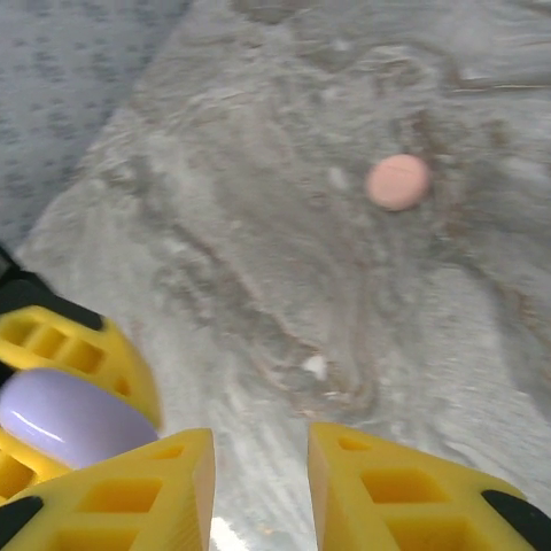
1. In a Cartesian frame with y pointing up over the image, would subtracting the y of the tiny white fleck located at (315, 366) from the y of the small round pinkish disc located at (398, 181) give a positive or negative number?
positive
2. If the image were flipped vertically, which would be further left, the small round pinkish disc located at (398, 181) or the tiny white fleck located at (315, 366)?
the tiny white fleck
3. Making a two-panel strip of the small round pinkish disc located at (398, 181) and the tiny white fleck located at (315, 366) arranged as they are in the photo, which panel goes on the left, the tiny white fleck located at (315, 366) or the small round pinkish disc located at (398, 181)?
the tiny white fleck
